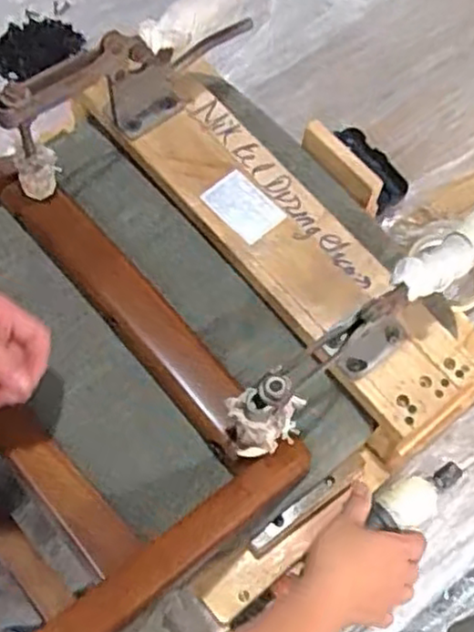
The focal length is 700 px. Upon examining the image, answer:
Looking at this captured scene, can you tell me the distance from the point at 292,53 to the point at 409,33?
0.511ft

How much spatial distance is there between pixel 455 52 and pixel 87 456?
26.95 inches

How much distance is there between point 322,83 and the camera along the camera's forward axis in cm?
88.9

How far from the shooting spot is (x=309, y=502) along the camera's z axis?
0.63 meters

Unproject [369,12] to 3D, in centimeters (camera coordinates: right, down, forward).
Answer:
(17.1, -39.1, 92.6)

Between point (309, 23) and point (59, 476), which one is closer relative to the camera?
point (59, 476)

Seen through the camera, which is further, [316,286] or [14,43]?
[14,43]

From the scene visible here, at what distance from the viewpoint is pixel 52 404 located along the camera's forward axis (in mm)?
678

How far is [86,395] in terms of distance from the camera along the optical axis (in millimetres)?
623

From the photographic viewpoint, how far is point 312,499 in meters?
0.63

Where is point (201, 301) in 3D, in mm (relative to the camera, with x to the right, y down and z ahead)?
(-33, -13, 651)

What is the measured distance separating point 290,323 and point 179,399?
12.4 cm

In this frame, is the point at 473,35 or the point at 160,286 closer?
the point at 160,286

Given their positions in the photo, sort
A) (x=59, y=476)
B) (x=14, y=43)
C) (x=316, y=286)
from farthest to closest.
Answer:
1. (x=14, y=43)
2. (x=316, y=286)
3. (x=59, y=476)

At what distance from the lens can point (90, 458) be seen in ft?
1.97

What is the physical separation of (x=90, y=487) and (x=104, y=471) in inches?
0.71

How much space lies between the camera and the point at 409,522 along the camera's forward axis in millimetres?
638

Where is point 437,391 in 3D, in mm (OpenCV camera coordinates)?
(176, 67, 611)

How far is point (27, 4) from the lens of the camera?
0.89 m

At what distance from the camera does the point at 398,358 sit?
62.0 cm

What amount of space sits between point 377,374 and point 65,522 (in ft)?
0.97

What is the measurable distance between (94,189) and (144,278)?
12.4cm

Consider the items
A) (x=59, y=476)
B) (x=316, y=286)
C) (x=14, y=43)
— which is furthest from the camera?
(x=14, y=43)
